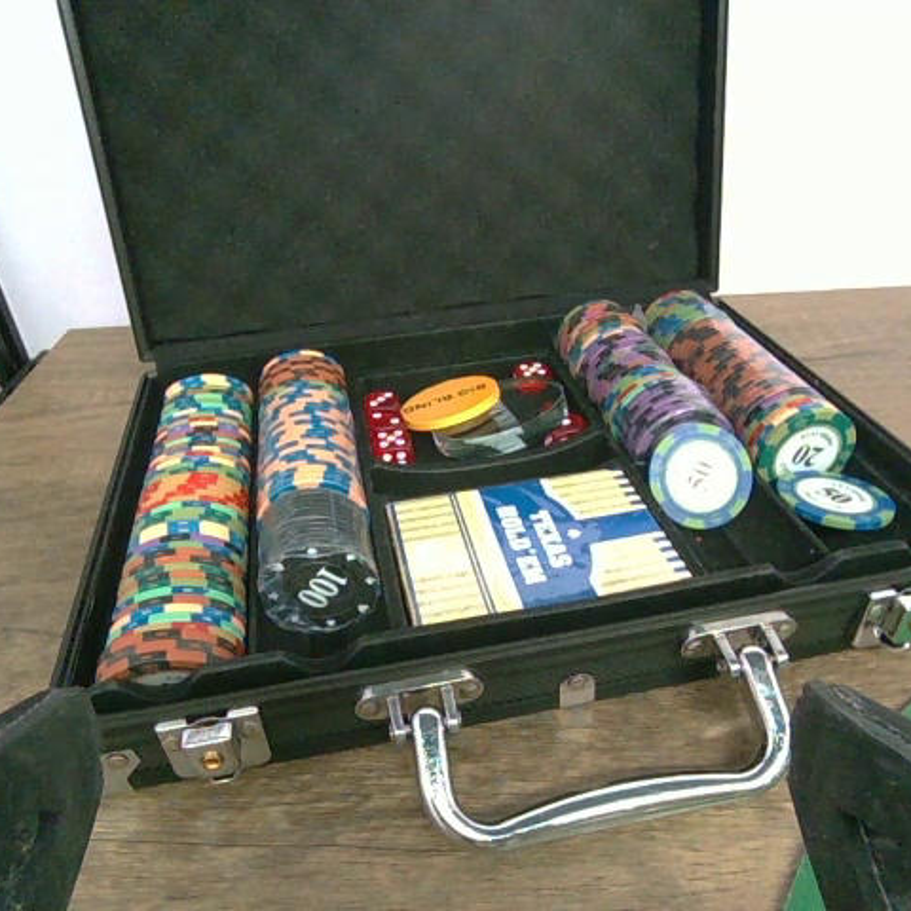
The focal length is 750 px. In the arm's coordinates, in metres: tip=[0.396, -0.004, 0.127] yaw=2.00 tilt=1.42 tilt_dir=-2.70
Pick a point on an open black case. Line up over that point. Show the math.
Open black case: at (583, 655)
Going straight down, the gripper lands: below the image
Error right in the image ~ 0.036 m
Error up in the image ~ 0.087 m
Image right, in the arm's axes = (cos(yaw), sin(yaw)) = (cos(2.00), sin(2.00)) = (-0.416, 0.909)
Image up, in the arm's axes = (-sin(yaw), cos(yaw)) = (-0.909, -0.416)
Move = error right * image right + error up * image up = 0.036 * (-0.416, 0.909) + 0.087 * (-0.909, -0.416) = (-0.094, -0.003) m
New position = tip + move = (0.396, -0.004) + (-0.094, -0.003) = (0.302, -0.007) m
Length of the move = sqrt((-0.094)**2 + (-0.003)**2) = 0.094 m
Lined up before moving (within 0.02 m)? 0.094 >= 0.02, so no
